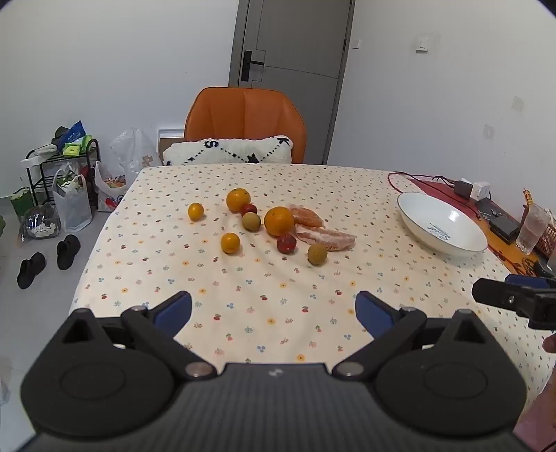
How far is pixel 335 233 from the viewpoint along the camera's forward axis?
1.179 ft

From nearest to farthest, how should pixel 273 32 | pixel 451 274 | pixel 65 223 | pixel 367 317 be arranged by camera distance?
pixel 367 317 → pixel 451 274 → pixel 65 223 → pixel 273 32

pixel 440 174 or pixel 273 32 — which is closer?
pixel 440 174

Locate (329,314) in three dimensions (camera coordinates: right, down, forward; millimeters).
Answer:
(57, 86, 261)

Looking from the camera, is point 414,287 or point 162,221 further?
point 162,221

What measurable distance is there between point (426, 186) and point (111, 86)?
6.553ft

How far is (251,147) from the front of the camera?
35.78 inches

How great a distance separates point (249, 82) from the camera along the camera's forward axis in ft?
5.436

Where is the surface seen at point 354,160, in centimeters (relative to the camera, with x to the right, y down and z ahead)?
(58.4, -52.6, 177.9)

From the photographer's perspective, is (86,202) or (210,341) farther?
(86,202)

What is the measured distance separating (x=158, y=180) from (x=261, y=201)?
22.0 centimetres

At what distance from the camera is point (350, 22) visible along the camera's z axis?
148.6 cm

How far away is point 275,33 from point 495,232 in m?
1.828

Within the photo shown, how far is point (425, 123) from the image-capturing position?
3.595ft

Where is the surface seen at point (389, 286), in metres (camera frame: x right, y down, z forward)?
(0.147, 0.069, 0.304)

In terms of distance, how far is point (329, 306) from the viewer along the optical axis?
10.63 inches

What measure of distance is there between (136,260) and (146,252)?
1.9 centimetres

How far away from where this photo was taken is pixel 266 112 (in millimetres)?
969

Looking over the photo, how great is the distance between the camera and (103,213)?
1610mm

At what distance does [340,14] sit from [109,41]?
5.715 ft

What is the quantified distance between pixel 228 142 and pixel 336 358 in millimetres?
808

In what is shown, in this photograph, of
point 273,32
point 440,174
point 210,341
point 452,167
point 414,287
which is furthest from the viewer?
point 273,32

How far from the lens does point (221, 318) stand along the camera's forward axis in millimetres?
240
